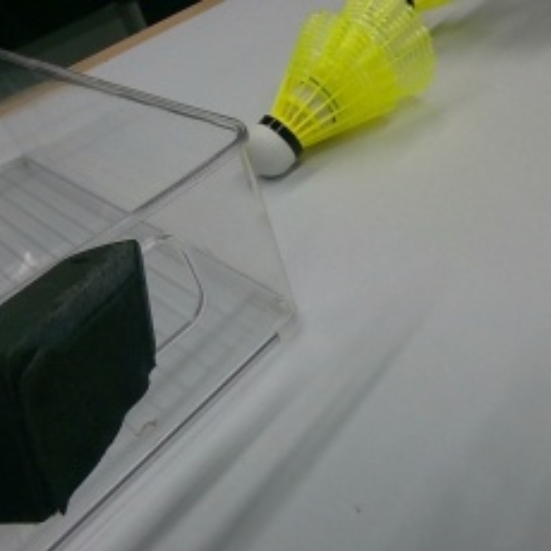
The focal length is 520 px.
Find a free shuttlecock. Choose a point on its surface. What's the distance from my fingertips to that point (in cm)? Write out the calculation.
Where the fingertips would meet: pixel (393, 296), depth ≈ 11.2 cm
Free shuttlecock: pixel (355, 65), depth ≈ 26.2 cm
Ahead = object depth − fingertip depth = 26.2 − 11.2 = 15.0 cm
Right of the fingertips ≈ -0.6 cm
Down from the fingertips ≈ -11.4 cm
Straight-line distance = √(ahead² + right² + down²) = √(15.0² + (-0.6)² + (-11.4)²) = 18.8 cm
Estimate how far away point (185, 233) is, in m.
0.138
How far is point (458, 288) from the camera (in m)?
0.196
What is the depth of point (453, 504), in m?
0.140
